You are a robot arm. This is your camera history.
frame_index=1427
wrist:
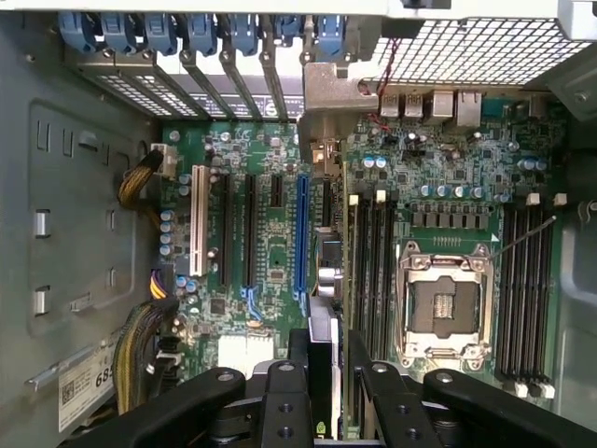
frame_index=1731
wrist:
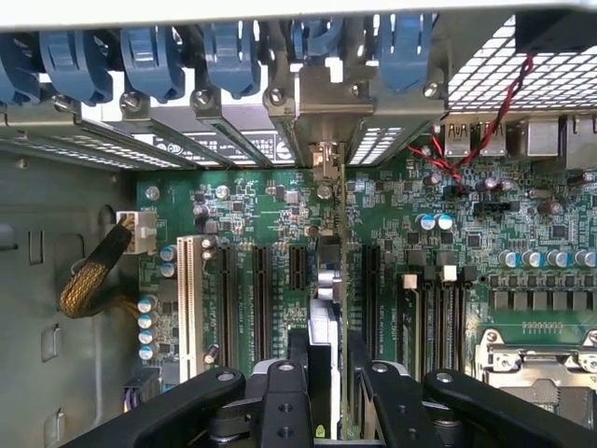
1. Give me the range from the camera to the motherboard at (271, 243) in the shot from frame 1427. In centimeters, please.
Roughly 29.5 centimeters.
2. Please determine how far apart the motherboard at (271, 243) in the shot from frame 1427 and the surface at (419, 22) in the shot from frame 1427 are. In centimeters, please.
Roughly 18.9 centimeters.
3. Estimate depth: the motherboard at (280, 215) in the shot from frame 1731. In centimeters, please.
Roughly 20.8 centimeters.
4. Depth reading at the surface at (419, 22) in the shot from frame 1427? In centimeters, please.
Roughly 14.6 centimeters.
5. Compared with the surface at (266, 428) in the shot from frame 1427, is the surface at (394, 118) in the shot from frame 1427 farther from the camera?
Yes.
